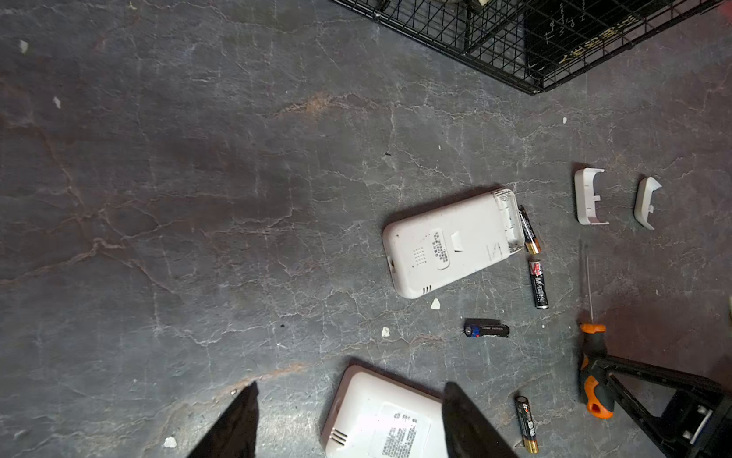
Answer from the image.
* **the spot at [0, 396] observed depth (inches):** 5.1
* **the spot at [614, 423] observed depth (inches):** 12.7
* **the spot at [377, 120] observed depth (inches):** 9.0
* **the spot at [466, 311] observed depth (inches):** 9.9
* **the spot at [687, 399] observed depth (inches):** 9.7
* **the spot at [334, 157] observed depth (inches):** 8.3
